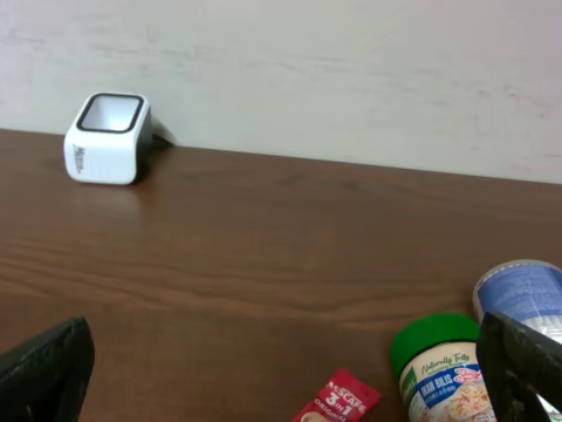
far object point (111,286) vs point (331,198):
point (331,198)
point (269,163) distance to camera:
0.586 metres
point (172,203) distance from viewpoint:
0.463 metres
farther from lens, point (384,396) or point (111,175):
point (111,175)
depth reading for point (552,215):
0.528 metres
